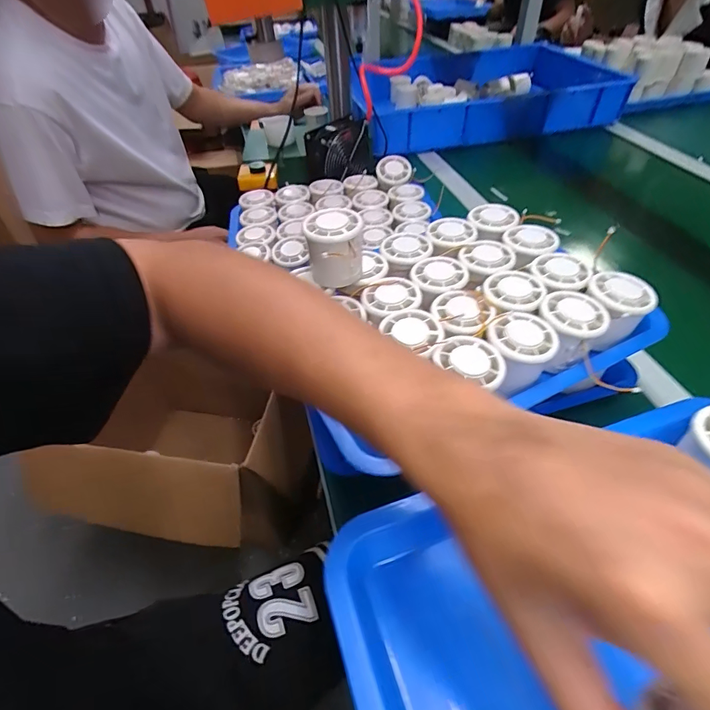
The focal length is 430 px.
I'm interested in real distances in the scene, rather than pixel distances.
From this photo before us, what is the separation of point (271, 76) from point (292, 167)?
2.316 feet

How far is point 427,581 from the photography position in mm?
288

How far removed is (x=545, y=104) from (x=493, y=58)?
0.397 meters

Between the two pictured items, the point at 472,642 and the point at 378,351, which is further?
the point at 472,642

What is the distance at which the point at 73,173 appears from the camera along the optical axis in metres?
0.784

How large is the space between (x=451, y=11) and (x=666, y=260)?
5.882 ft

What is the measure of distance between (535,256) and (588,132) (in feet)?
2.495

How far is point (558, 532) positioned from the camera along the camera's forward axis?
0.451ft

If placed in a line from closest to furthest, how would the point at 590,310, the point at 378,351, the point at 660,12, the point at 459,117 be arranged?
1. the point at 378,351
2. the point at 590,310
3. the point at 459,117
4. the point at 660,12

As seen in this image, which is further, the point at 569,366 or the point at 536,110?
the point at 536,110

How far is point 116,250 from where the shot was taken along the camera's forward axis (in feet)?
0.832

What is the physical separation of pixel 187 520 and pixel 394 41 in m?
2.420

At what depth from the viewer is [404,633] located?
27.4cm

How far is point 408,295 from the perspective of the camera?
16.05 inches

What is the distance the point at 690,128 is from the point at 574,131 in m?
0.246

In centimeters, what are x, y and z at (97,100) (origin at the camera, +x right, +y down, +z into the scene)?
(-44.9, -44.4, 74.6)

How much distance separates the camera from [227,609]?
0.492 m

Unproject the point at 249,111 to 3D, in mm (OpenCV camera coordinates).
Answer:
(-252, -582, 1020)

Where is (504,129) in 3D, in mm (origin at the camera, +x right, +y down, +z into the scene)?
(336, -506, 957)

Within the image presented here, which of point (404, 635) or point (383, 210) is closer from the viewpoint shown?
point (404, 635)

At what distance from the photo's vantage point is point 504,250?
0.450 m

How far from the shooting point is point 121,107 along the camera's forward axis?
0.802 meters

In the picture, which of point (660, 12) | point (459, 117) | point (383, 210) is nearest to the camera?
point (383, 210)
